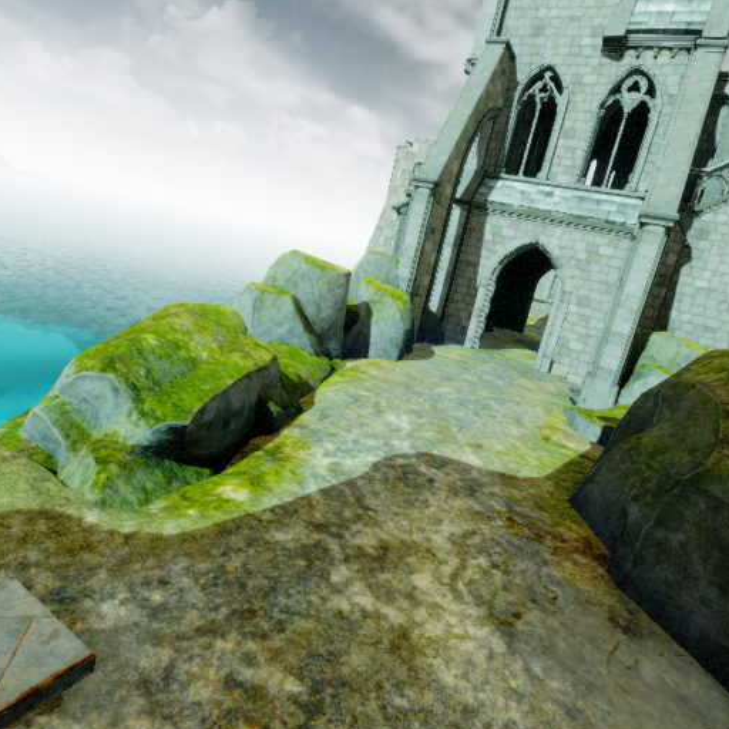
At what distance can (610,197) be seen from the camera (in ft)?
53.5

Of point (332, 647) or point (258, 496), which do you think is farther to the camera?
point (258, 496)

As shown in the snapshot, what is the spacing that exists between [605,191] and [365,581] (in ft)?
55.9

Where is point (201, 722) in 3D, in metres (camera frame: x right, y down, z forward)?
(-1.06, 2.34, 3.18)

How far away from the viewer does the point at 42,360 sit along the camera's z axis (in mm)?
30013

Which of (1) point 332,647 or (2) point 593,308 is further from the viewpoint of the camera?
(2) point 593,308

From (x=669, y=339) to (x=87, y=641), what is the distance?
50.9 ft

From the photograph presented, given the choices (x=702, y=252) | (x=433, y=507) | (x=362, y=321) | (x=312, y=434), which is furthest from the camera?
(x=702, y=252)

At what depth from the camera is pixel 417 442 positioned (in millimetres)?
8431

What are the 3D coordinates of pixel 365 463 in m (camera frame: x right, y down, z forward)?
(0.02, 1.52, 7.21)

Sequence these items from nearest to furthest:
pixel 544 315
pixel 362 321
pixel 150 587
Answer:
pixel 150 587 < pixel 362 321 < pixel 544 315

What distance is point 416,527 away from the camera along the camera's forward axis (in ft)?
19.2

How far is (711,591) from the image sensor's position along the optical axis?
4.80 meters

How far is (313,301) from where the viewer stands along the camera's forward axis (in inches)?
472

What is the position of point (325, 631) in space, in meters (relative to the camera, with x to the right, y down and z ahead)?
(-0.33, 2.30, 4.11)

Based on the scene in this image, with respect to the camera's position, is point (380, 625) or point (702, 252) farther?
point (702, 252)

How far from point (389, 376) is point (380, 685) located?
878 cm

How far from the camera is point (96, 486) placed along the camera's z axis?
5.12 metres

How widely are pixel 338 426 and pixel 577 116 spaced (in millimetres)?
16011

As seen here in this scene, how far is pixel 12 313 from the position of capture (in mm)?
64975

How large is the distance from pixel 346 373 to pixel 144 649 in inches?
332

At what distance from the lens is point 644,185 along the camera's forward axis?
15.9m

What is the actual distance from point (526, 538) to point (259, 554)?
3.49 metres
